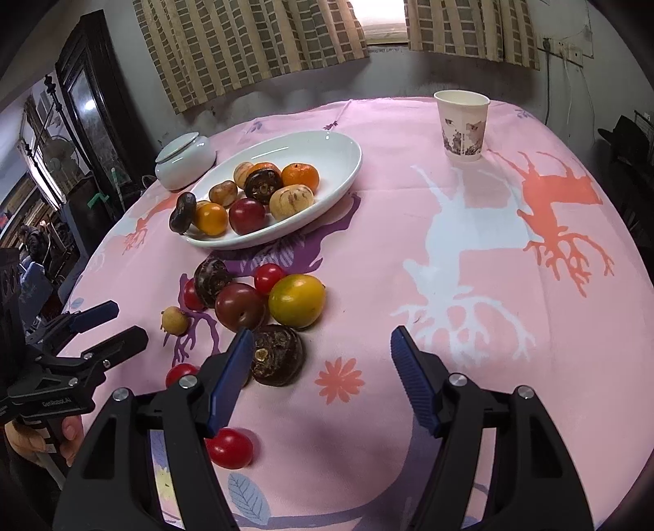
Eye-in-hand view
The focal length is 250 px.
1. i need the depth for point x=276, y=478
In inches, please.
It's 4.6 in away.
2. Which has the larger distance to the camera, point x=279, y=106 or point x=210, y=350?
That would be point x=279, y=106.
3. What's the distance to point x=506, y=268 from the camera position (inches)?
Depth: 6.4 in.
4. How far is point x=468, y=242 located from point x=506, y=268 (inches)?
Close to 1.7 in.
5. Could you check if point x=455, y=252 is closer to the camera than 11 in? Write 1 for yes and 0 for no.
1
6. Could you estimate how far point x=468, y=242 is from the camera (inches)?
It's roughly 7.5 in from the lens.
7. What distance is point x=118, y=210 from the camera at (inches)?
Around 50.7 in.
